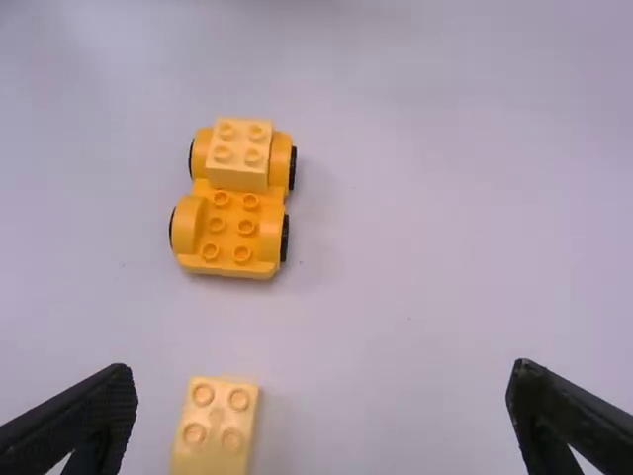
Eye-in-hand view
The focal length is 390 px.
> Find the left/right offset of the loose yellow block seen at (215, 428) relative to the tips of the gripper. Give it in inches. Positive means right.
-1.8
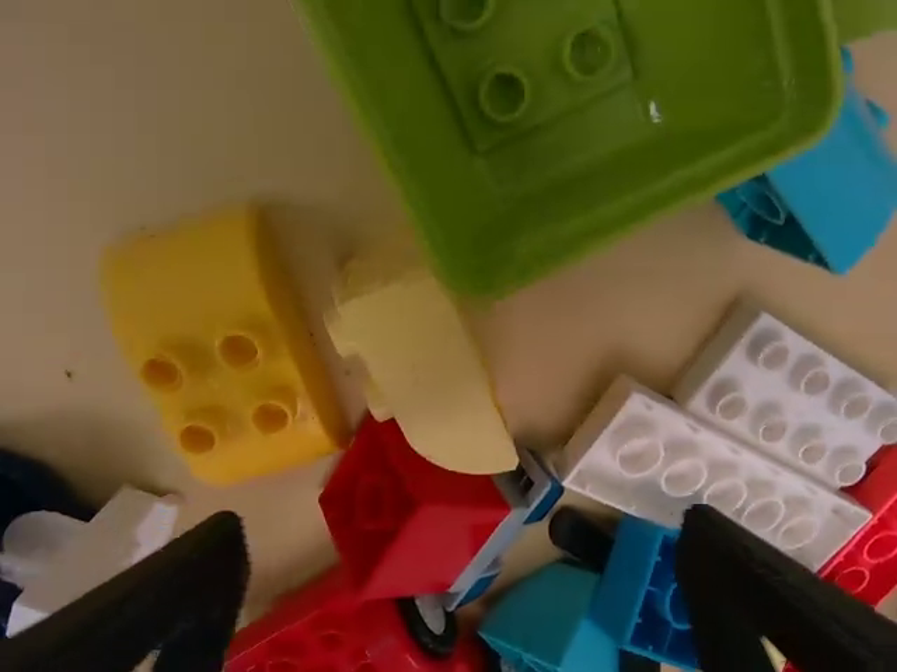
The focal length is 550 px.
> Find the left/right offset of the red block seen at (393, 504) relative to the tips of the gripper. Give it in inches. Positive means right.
-0.7
